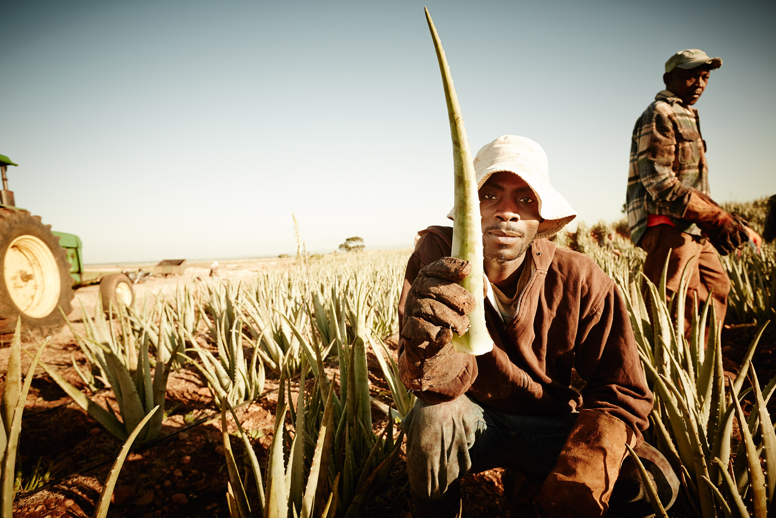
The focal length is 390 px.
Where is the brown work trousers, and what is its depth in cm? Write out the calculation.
Position in the image: (696, 271)
Endpoints: (648, 227), (726, 311)
Span in pixels = √((726 − 648)² + (311 − 227)²) = 115 px
Real span ≈ 49.6 cm
Depth = focal length × real span ÷ span in pixels = 390 × 49.6 ÷ 115 = 168.2 cm
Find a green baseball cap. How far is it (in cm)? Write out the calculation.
Position in the image: (691, 60)
Endpoints: (666, 61), (721, 59)
Span in pixels = √((721 − 666)² + (61 − 59)²) = 55 px
Real span ≈ 23.5 cm
Depth = focal length × real span ÷ span in pixels = 390 × 23.5 ÷ 55 = 166.6 cm
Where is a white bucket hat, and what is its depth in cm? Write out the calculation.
Position in the image: (529, 172)
Endpoints: (492, 143), (568, 222)
Span in pixels = √((568 − 492)² + (222 − 143)²) = 110 px
Real span ≈ 27.0 cm
Depth = focal length × real span ÷ span in pixels = 390 × 27.0 ÷ 110 = 95.7 cm
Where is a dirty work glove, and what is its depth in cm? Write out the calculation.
Position in the image: (435, 324)
Endpoints: (421, 389), (448, 257)
Span in pixels = √((448 − 421)² + (389 − 257)²) = 135 px
Real span ≈ 23.9 cm
Depth = focal length × real span ÷ span in pixels = 390 × 23.9 ÷ 135 = 69.0 cm
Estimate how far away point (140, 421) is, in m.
1.174
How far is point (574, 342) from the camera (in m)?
0.971
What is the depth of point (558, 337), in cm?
97.8
